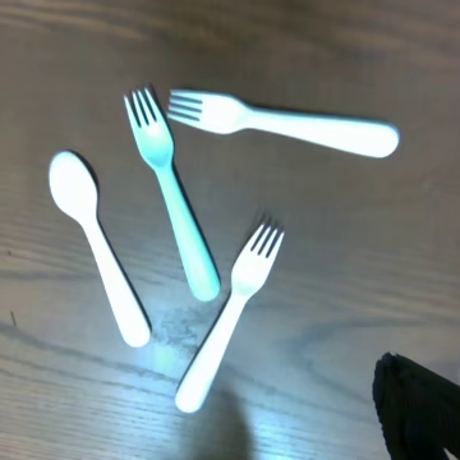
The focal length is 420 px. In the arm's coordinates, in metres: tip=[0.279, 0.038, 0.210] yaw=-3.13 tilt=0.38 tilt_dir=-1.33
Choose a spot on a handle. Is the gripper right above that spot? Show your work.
Handle: at (199, 267)
Spot straight below the gripper: (200, 249)
Offset right in the picture ≈ 0.000 m
Offset up in the picture ≈ -0.013 m
Picture right, in the arm's axes = (cos(yaw), sin(yaw)) = (cos(-3.13), sin(-3.13)) = (-1.000, -0.012)
Picture up, in the arm's axes = (-sin(yaw), cos(yaw)) = (0.012, -1.000)
Move = offset right * picture right + offset up * picture up = 0.000 * (-1.000, -0.012) + (-0.013) * (0.012, -1.000) = (0.000, 0.013) m
Goal = tip + move = (0.279, 0.038) + (0.000, 0.013) = (0.279, 0.051) m
Distance to move = sqrt(0.000^2 + 0.013^2) = 0.013 m
Lined up (within 0.02 m)? 0.013 < 0.02, so yes
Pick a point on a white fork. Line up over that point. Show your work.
White fork: at (214, 113)
Spot straight below the gripper: (200, 249)
Offset right in the picture ≈ 0.008 m
Offset up in the picture ≈ 0.100 m
Picture right, in the arm's axes = (cos(yaw), sin(yaw)) = (cos(-3.13), sin(-3.13)) = (-1.000, -0.012)
Picture up, in the arm's axes = (-sin(yaw), cos(yaw)) = (0.012, -1.000)
Move = offset right * picture right + offset up * picture up = 0.008 * (-1.000, -0.012) + 0.100 * (0.012, -1.000) = (-0.007, -0.100) m
Goal = tip + move = (0.279, 0.038) + (-0.007, -0.100) = (0.272, -0.062) m
Distance to move = sqrt((-0.007)^2 + (-0.100)^2) = 0.100 m
Lined up before the move (within 0.02 m)? 0.100 >= 0.02, so no
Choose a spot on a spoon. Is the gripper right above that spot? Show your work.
Spoon: at (74, 191)
Spot straight below the gripper: (200, 249)
Offset right in the picture ≈ -0.096 m
Offset up in the picture ≈ 0.043 m
Picture right, in the arm's axes = (cos(yaw), sin(yaw)) = (cos(-3.13), sin(-3.13)) = (-1.000, -0.012)
Picture up, in the arm's axes = (-sin(yaw), cos(yaw)) = (0.012, -1.000)
Move = offset right * picture right + offset up * picture up = -0.096 * (-1.000, -0.012) + 0.043 * (0.012, -1.000) = (0.097, -0.042) m
Goal = tip + move = (0.279, 0.038) + (0.097, -0.042) = (0.376, -0.004) m
Distance to move = sqrt(0.097^2 + (-0.042)^2) = 0.106 m
Lined up (within 0.02 m)? 0.106 >= 0.02, so no
